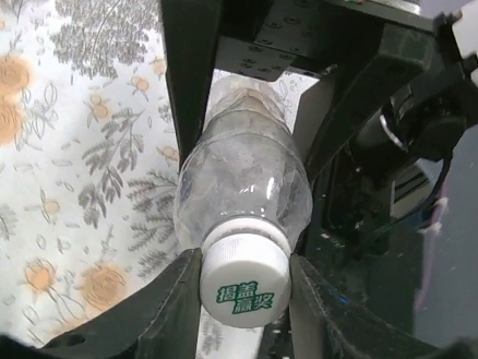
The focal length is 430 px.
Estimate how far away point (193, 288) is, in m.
0.124
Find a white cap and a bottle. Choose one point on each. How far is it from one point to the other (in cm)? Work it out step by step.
White cap: at (245, 273), depth ≈ 12.9 cm
Bottle: at (242, 204), depth ≈ 15.2 cm
Gap across the image ≈ 2.1 cm
Depth gap = 15.2 − 12.9 = 2.3 cm
Distance = √(gap across the image² + depth gap²) = √(2.1² + 2.3²) = 3.1 cm
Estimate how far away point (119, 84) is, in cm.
34.6
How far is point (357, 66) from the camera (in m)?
0.165
